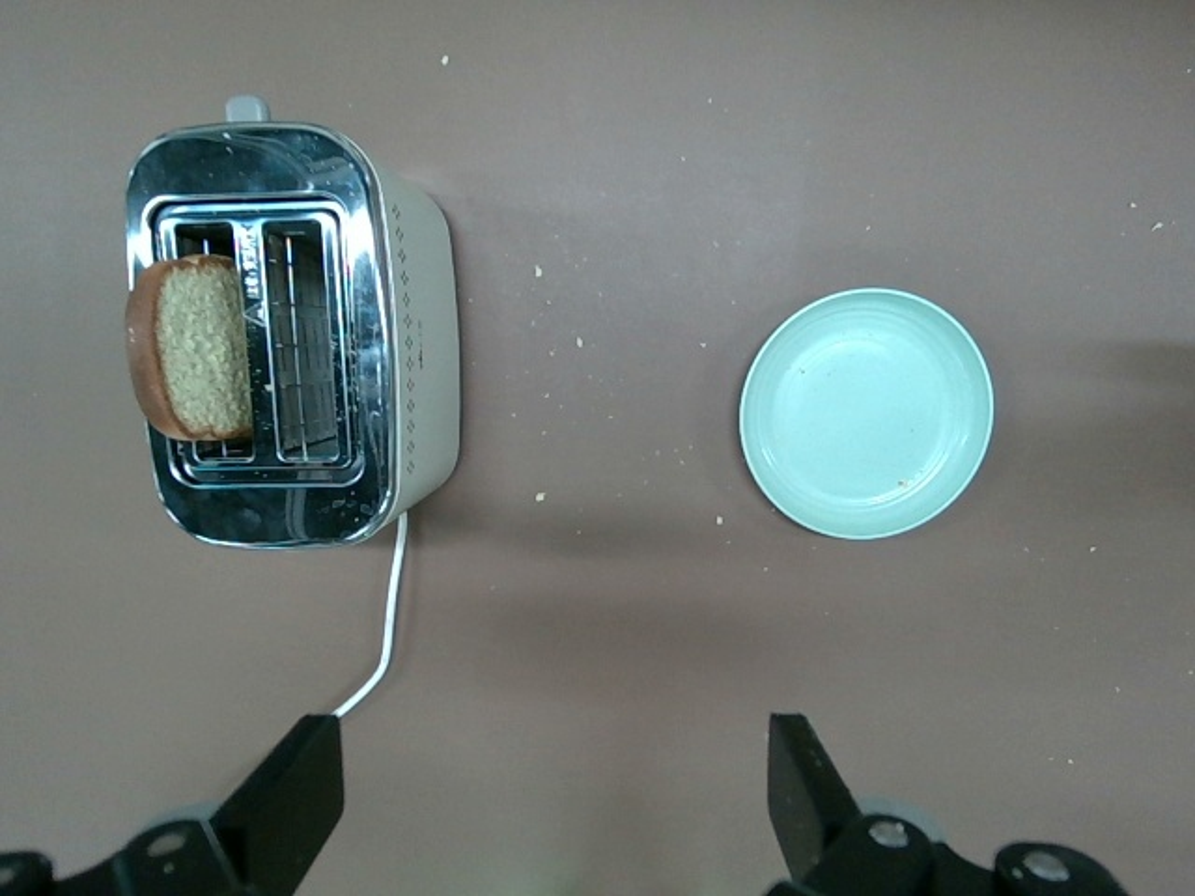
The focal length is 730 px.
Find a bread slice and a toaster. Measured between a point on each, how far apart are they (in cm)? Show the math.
Bread slice: pixel (183, 316), depth ≈ 39.2 cm
Toaster: pixel (338, 243), depth ≈ 40.6 cm
Offset in the image plane ≈ 9.1 cm
Depth offset = 40.6 - 39.2 = 1.4 cm
Distance = sqrt(offset in the image plane^2 + depth offset^2) = sqrt(9.1^2 + 1.4^2) = 9.2 cm
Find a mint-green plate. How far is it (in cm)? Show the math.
Pixel: (865, 411)
Opposite edges: (751, 471), (980, 357)
Size in the image = sqrt((980 - 751)^2 + (471 - 357)^2) = 256 px
True size ≈ 19.7 cm
Depth = focal length * true size / size in the image = 730 * 19.7 / 256 = 56.2 cm
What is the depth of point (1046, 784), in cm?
63.0
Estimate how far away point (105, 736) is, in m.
0.660
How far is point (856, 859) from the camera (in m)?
0.099
